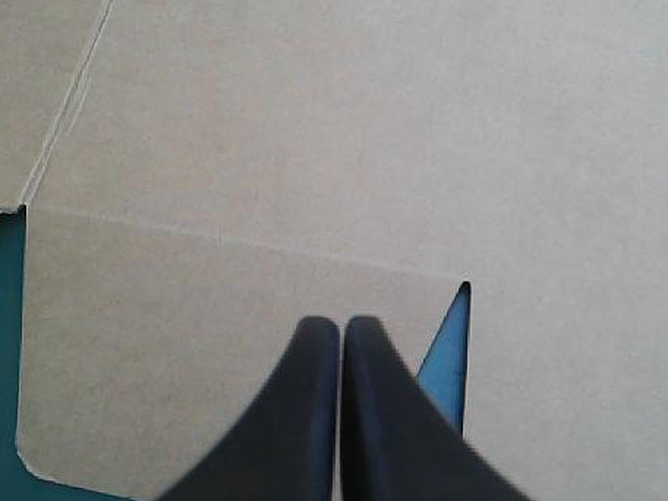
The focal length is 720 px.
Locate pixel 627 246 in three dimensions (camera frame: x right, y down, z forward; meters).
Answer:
(0.113, -0.002, 0.283)

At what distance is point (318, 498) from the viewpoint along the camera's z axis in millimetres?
73

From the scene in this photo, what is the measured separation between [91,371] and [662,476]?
20.4cm

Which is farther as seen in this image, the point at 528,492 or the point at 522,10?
the point at 522,10

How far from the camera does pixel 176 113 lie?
1.013 feet

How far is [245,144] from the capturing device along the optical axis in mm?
303

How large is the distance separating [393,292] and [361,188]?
0.045m

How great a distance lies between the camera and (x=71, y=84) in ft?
1.034

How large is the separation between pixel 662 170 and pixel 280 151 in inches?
6.12

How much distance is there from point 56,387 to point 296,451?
217mm

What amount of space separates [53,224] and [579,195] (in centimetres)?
21.2

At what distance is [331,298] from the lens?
280mm

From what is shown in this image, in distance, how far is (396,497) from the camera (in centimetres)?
7.3

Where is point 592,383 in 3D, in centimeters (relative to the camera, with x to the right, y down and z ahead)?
(9.3, 4.7, 26.8)

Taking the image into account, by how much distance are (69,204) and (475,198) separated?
165 millimetres

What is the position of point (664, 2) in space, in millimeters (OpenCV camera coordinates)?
(148, -111, 318)

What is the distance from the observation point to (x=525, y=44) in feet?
1.031

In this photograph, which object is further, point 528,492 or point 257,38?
point 257,38

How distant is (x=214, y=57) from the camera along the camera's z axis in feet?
1.041

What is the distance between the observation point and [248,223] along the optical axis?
291 millimetres
